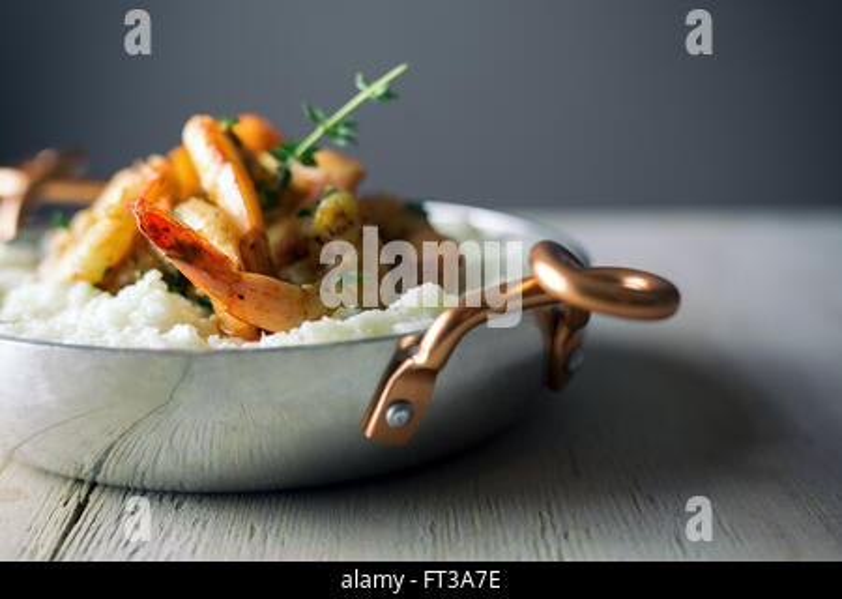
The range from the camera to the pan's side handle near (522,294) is 35 cm.
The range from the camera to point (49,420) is 36 cm.
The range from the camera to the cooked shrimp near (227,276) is 36 cm.
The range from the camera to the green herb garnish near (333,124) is 44 cm.
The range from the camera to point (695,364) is 50 cm.
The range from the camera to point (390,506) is 38 cm.
